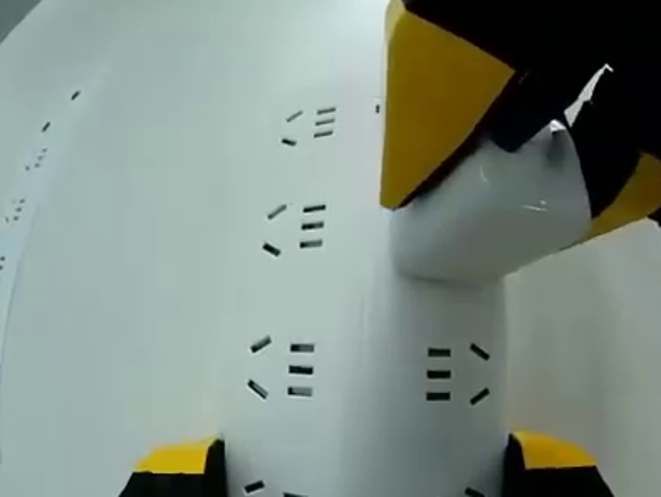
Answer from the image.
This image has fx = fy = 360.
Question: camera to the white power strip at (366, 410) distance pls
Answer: 8.9 cm

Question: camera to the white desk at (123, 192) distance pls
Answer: 16.9 cm

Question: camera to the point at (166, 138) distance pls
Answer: 18.0 cm

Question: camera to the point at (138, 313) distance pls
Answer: 14.2 cm

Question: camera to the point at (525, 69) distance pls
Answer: 4.7 cm

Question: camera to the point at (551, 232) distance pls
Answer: 6.8 cm

